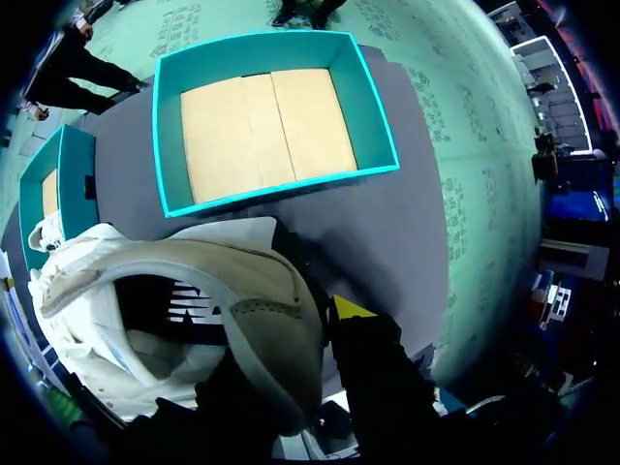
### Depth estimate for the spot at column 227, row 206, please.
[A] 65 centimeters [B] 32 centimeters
B

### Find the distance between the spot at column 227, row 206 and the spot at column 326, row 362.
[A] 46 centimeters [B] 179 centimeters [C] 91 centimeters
A

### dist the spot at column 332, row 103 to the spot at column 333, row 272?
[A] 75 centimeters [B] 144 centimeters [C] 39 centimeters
C

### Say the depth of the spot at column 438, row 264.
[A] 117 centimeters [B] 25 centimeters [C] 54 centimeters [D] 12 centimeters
C

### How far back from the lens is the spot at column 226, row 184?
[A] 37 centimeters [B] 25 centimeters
A

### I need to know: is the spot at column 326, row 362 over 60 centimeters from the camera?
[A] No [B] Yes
A

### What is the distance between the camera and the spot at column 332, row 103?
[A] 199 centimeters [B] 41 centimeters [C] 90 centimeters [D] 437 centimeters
B

